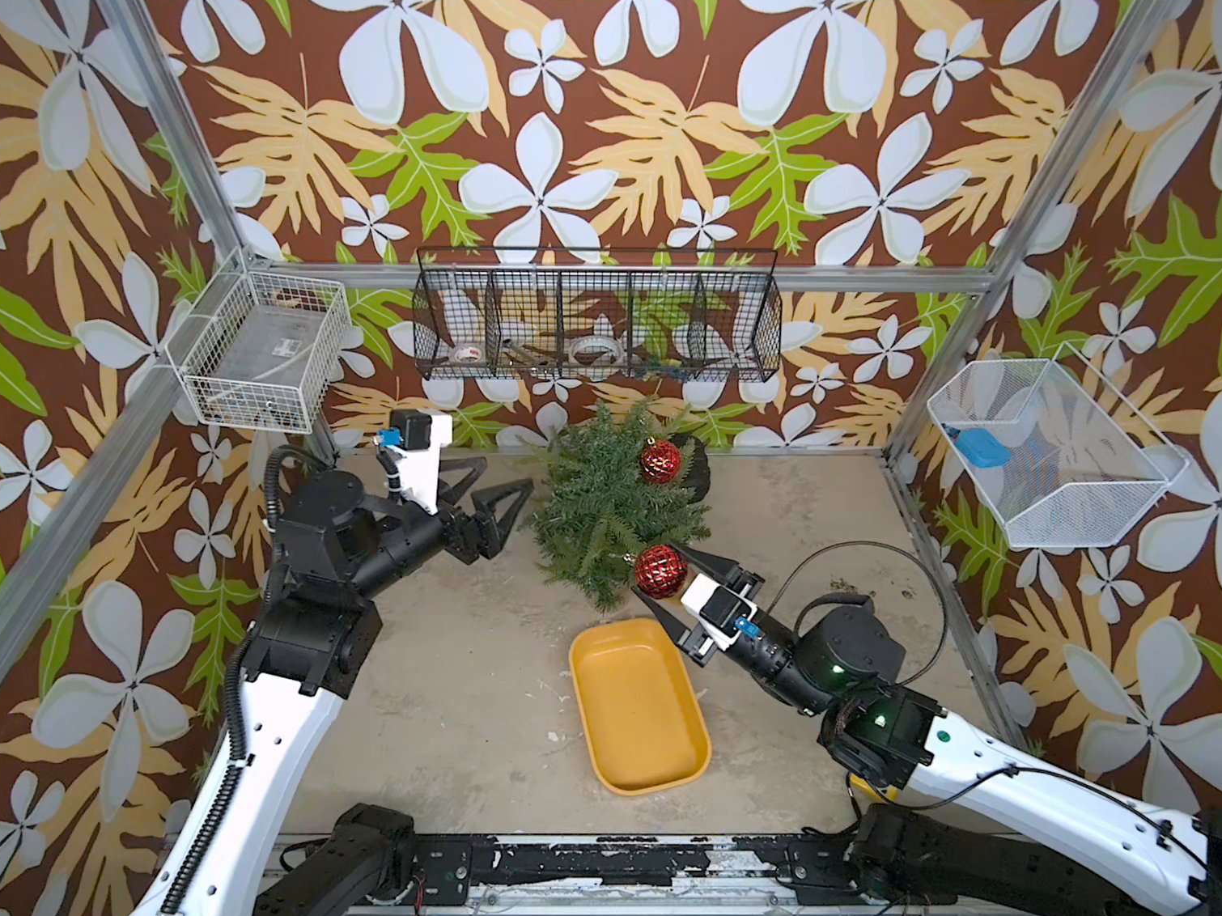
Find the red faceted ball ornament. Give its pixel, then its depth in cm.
(660, 462), 72.5 cm
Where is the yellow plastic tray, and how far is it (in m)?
(621, 672), 0.916 m
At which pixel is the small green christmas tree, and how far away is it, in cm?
(618, 471), 75.2 cm
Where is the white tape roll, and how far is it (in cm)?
(591, 347), 100.5 cm
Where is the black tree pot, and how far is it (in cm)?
(699, 467), 113.6 cm
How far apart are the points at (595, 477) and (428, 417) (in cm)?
27.6
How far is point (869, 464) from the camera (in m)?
1.230
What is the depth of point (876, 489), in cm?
118.3
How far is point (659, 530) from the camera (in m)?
0.810
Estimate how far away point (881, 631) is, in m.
0.484
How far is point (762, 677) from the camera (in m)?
0.559
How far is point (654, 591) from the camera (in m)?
0.586
